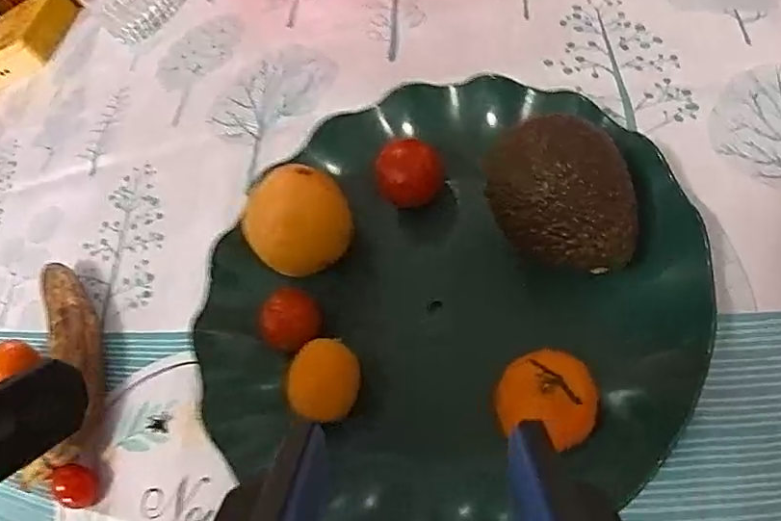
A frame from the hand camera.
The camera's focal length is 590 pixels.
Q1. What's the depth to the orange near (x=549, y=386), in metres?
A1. Somewhere near 0.210 m.

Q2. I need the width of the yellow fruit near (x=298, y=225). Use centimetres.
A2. Probably around 5.0 cm.

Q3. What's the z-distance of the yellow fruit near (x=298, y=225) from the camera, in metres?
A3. About 0.265 m from the camera.

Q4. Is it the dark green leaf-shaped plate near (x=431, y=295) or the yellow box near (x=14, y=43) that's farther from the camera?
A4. The yellow box, I'd say.

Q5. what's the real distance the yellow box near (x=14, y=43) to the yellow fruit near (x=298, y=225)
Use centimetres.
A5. About 52.9 cm, straight-line.

